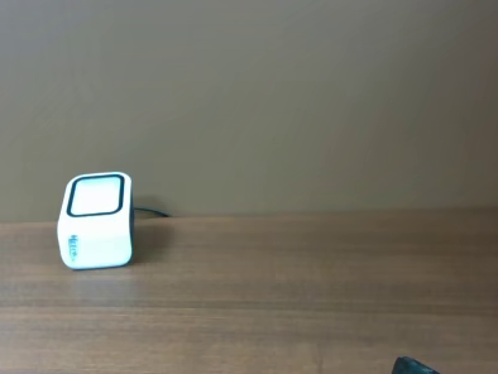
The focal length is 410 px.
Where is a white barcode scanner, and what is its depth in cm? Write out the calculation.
Position in the image: (95, 223)
Opposite edges: (58, 222), (132, 218)
Span in the image = sqrt((132 - 58)**2 + (222 - 218)**2) = 74 px
True span ~ 9.3 cm
Depth = focal length * true span / span in the image = 410 * 9.3 / 74 = 51.5 cm
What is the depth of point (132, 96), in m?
0.57
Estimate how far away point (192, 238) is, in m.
0.58
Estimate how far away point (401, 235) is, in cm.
53.8
